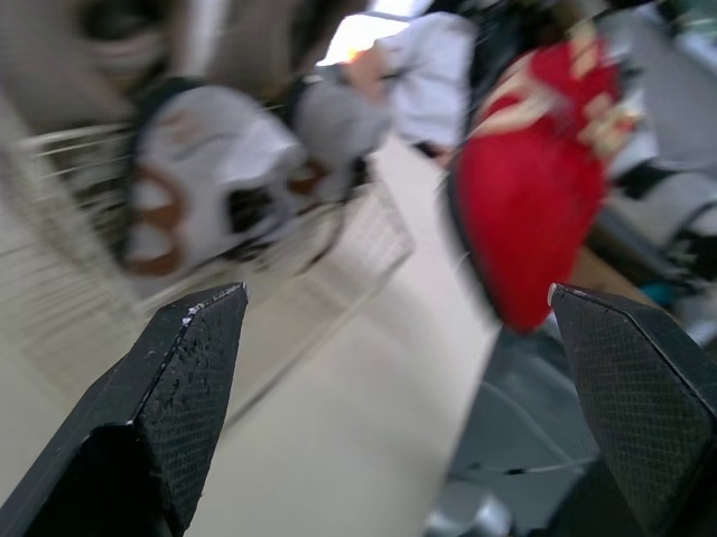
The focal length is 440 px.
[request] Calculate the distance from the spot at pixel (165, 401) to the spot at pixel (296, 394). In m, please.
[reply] 0.318
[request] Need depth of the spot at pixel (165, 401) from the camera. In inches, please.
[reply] 2.4
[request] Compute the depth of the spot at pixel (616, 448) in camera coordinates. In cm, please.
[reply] 7.8
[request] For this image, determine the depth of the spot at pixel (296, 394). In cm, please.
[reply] 36.8
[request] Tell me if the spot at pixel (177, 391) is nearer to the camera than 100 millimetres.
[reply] Yes
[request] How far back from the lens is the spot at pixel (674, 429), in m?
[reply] 0.063
